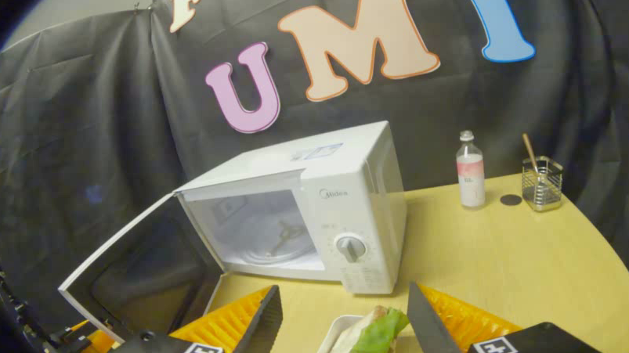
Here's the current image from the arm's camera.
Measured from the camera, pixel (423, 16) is 44.6 cm away.
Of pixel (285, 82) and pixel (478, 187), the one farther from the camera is pixel (285, 82).
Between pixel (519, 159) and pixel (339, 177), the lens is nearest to pixel (339, 177).
